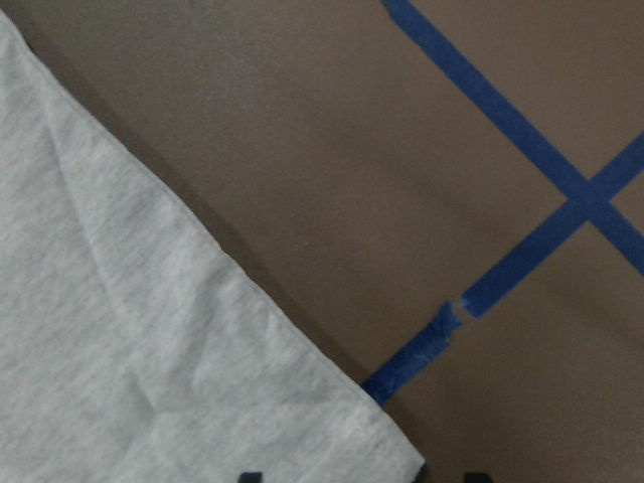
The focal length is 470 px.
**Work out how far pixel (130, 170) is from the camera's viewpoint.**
18 centimeters

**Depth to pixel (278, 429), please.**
16 centimeters

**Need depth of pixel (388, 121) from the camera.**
18 centimeters

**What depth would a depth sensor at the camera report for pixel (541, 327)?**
16 centimeters

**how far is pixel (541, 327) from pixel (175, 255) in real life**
13 centimeters

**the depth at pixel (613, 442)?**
16 centimeters

